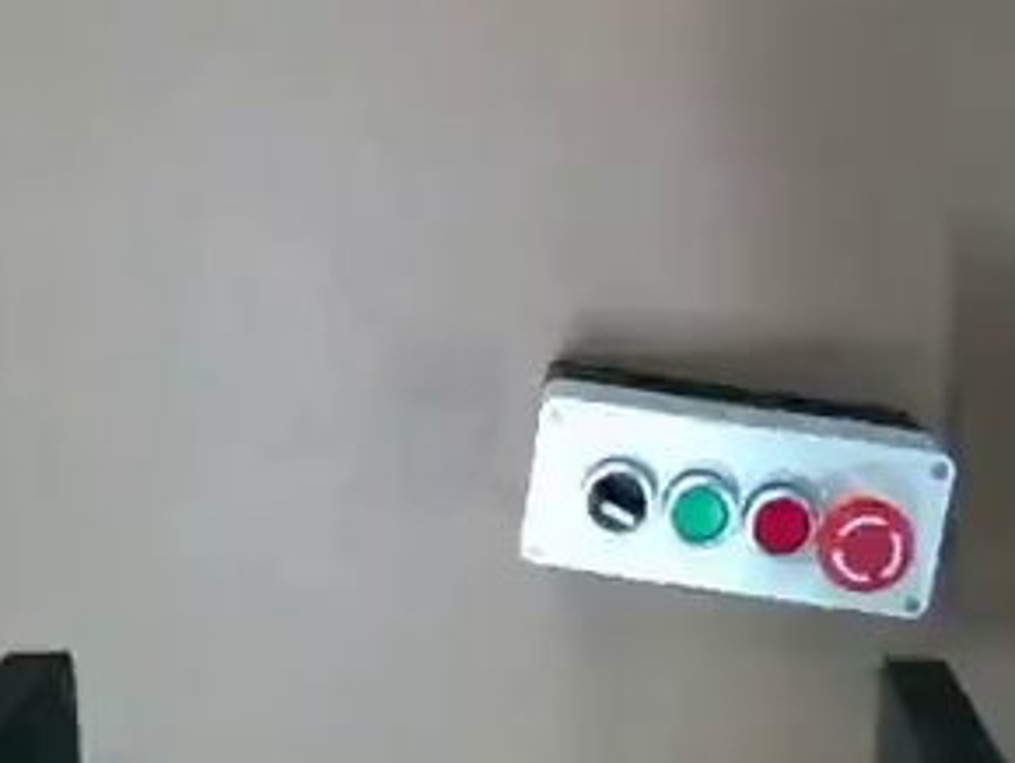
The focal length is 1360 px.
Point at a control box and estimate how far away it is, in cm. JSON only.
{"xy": [687, 484], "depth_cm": 54.4}
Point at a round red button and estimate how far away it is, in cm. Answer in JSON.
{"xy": [869, 537], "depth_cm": 53.3}
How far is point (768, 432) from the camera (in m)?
0.55
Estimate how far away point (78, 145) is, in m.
0.60
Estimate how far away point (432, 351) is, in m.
0.61
